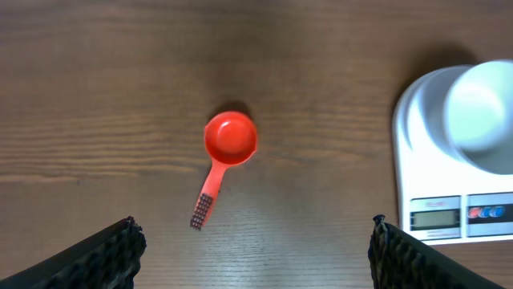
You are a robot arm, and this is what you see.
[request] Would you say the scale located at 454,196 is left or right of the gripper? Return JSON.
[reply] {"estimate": "right"}
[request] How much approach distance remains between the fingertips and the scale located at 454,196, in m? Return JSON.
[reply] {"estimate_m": 0.191}
